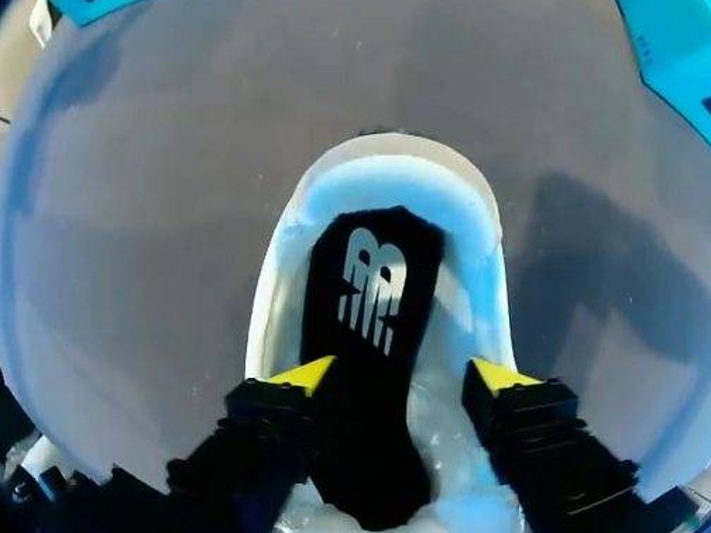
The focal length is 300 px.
How far back from the lens is the spot at x=160, y=305? -> 18.3 cm.
Along the viewing direction, how far away is the spot at x=189, y=106? -> 17.5 cm from the camera.
Measure the straight-line distance from the spot at x=189, y=106 to the spot at x=160, y=305. -> Approximately 14.6 cm.
How much distance separates the camera from the spot at x=343, y=95? -> About 17.1 cm from the camera.
quick q: the spot at x=275, y=117 under 40 cm from the cam? -> yes
How far off is the spot at x=624, y=270 from whoever took this picture? -> I'd estimate 17.0 cm.
Determine the distance from the spot at x=624, y=270 to the spot at x=275, y=117. -> 29.2 cm
